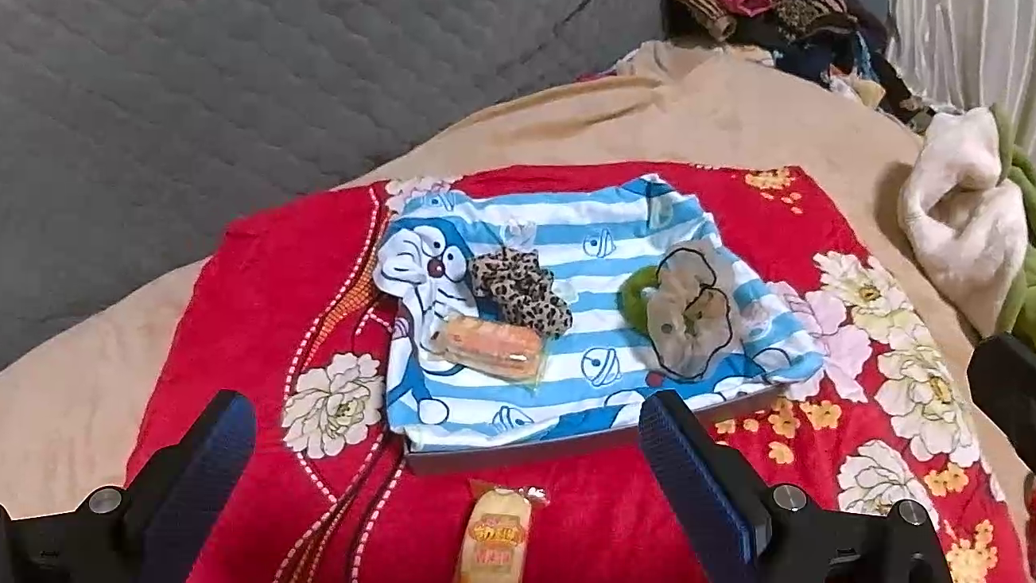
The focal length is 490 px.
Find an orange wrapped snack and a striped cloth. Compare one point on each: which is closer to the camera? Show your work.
Orange wrapped snack: at (491, 343), depth ≈ 38.1 cm
Striped cloth: at (586, 228), depth ≈ 48.7 cm
Comparison: 38.1 < 48.7
Closer to the camera: orange wrapped snack
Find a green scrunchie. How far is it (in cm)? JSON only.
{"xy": [634, 293], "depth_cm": 42.1}
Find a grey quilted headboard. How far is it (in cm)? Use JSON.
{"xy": [222, 13], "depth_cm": 50.8}
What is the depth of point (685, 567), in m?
0.25
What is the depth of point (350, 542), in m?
0.29
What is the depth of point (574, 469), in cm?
32.6
